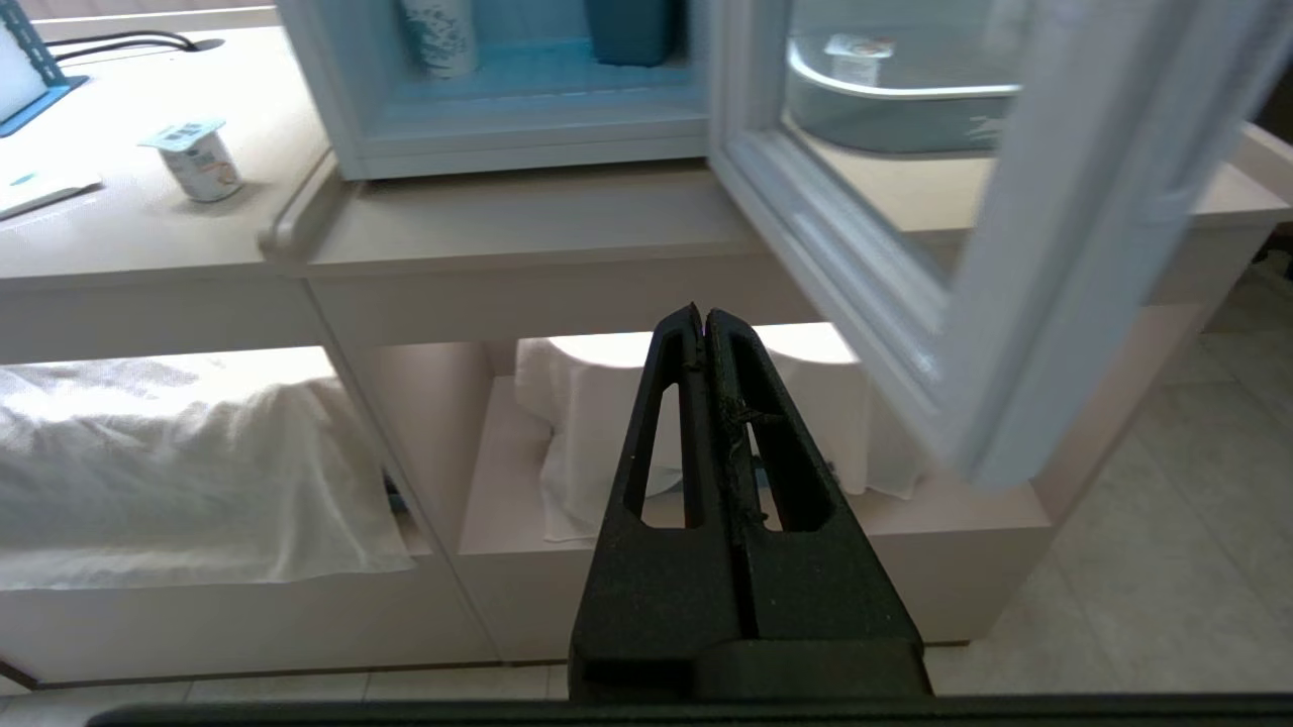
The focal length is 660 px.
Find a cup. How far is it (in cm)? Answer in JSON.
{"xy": [198, 161], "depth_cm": 60.3}
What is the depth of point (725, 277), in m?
0.57
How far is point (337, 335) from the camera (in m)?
0.62
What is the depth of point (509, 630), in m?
1.08
